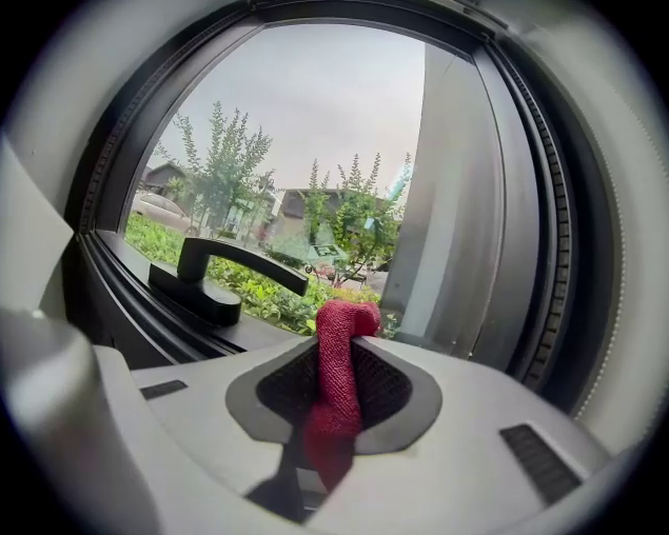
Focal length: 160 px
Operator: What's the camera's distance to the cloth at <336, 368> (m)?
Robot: 0.091m
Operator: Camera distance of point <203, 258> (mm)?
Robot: 118mm
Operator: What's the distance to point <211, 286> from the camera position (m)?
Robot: 0.125m
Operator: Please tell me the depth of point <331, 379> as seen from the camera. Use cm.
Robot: 8.8cm
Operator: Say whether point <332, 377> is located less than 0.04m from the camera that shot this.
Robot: No
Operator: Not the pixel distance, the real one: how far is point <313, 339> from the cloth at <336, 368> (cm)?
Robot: 2.3cm
